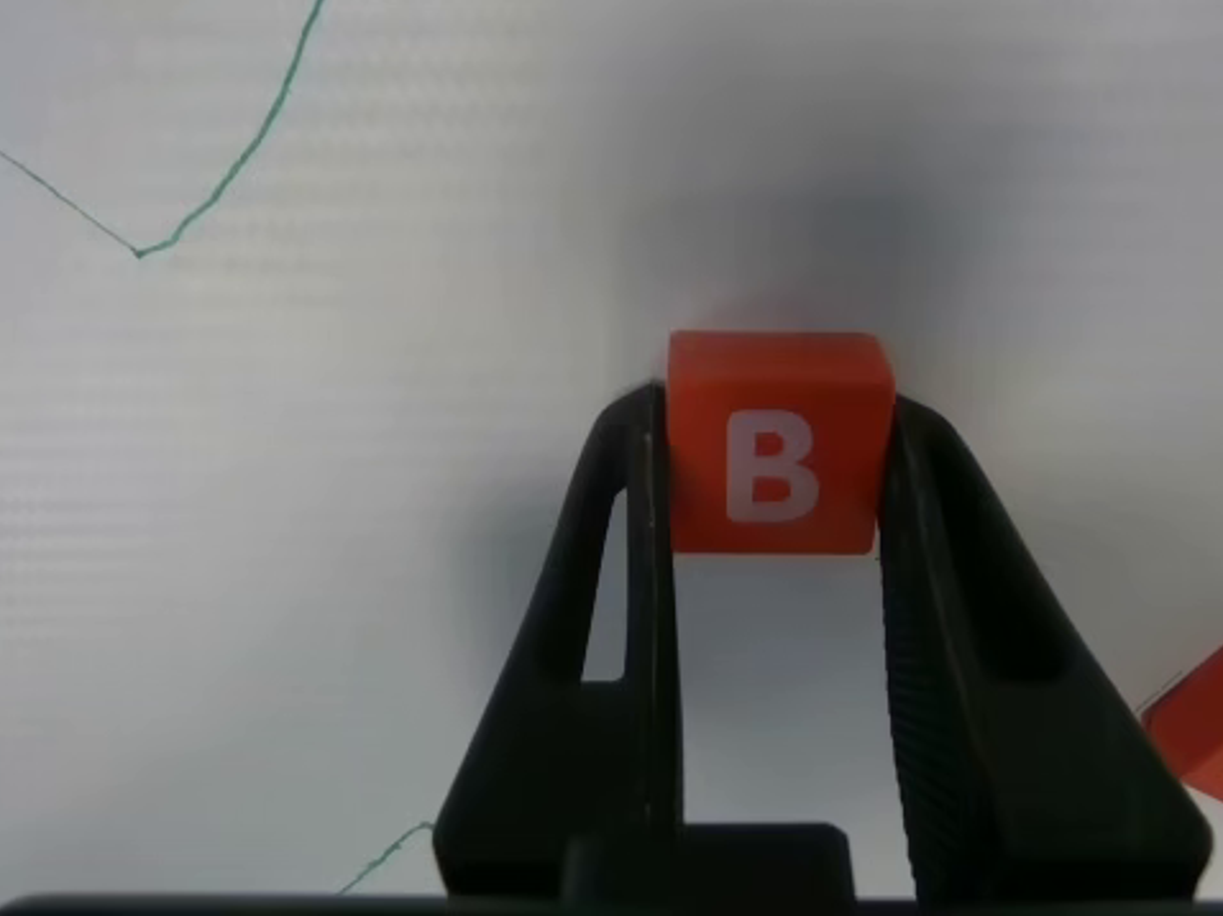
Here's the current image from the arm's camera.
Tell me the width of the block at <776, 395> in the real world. Best guess: 2.8 cm.
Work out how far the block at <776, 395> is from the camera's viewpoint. Somewhere near 10.6 cm.
